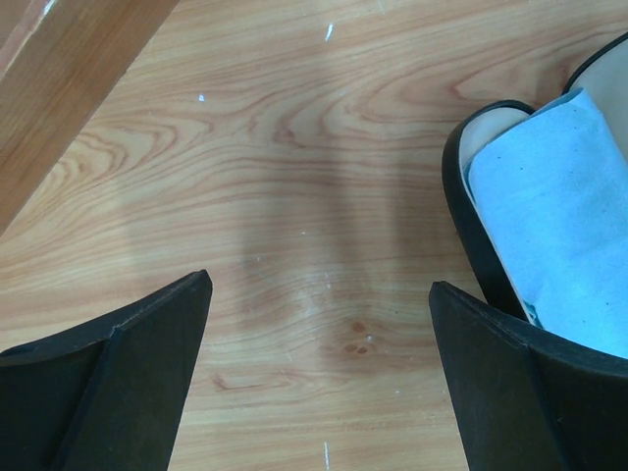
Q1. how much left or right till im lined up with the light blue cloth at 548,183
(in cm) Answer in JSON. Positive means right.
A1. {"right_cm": 8.3}

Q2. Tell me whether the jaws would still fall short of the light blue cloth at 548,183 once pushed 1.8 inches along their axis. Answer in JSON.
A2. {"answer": false}

